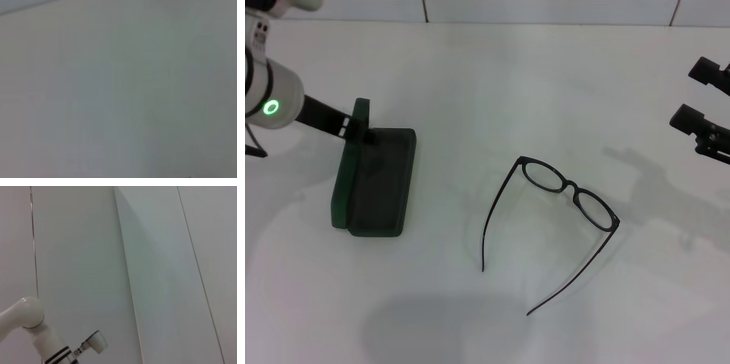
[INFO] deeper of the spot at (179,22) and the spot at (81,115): The spot at (179,22)
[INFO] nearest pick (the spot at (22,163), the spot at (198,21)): The spot at (22,163)
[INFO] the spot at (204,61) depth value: 366 mm
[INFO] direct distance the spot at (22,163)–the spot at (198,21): 231 mm
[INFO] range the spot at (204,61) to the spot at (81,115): 134 mm
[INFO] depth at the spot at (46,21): 410 mm
